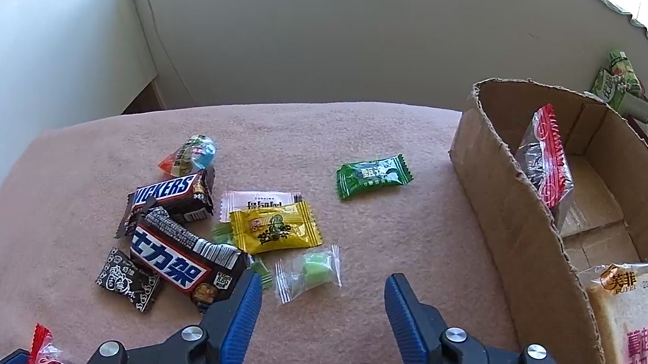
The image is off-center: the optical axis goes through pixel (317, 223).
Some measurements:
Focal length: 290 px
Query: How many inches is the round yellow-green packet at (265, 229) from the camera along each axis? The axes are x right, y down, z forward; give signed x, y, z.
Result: (-1.1, 0.5, 6.0)
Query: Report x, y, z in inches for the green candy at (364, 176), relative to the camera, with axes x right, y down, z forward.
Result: (1.1, -0.7, 6.9)
